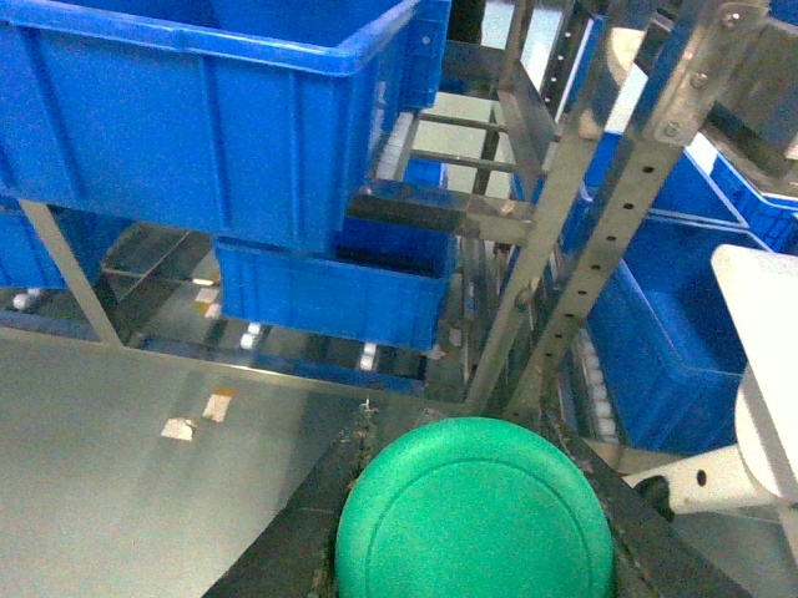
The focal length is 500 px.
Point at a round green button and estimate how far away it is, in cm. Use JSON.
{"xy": [471, 510], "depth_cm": 6.7}
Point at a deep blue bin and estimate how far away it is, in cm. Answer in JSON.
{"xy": [378, 292], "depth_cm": 88.3}
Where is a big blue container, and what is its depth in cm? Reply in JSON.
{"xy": [226, 117], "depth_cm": 37.2}
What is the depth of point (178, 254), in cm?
106.8
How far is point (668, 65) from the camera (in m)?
0.48
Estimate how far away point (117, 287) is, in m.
0.91
